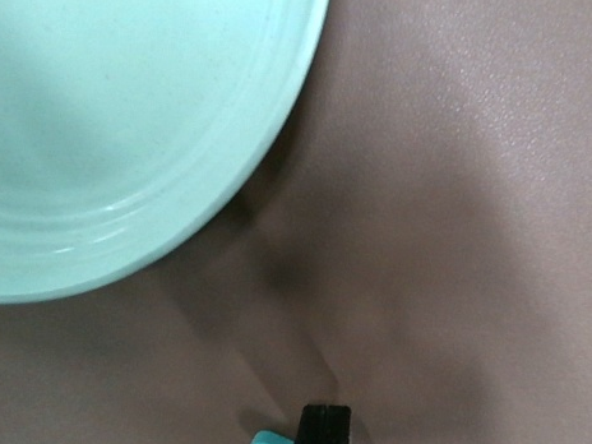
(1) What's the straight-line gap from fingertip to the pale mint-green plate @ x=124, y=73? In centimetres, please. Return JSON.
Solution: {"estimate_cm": 12.8}
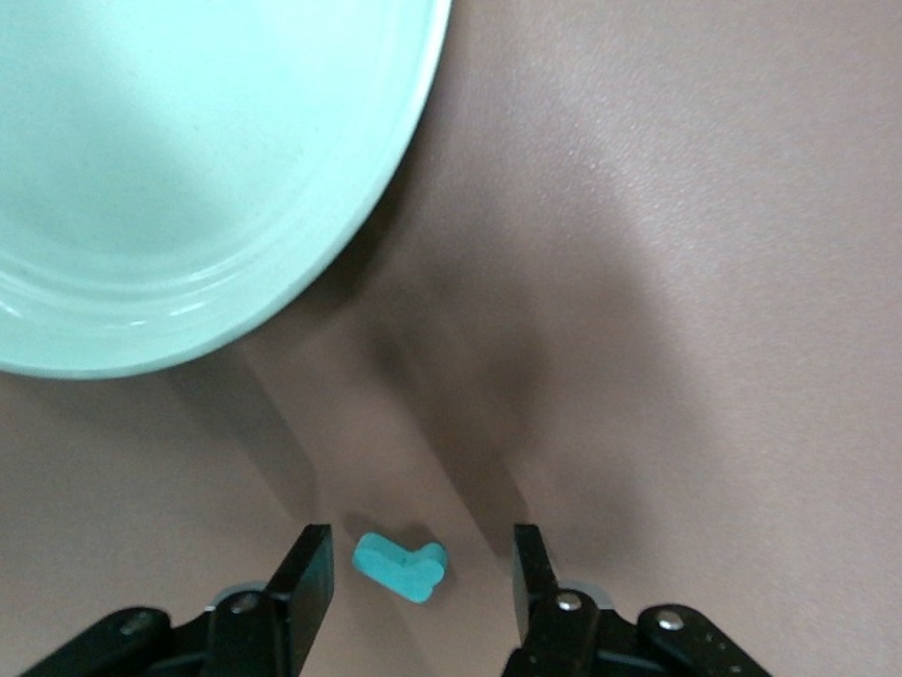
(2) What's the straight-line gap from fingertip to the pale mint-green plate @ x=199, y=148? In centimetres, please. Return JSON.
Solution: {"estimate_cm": 12.9}
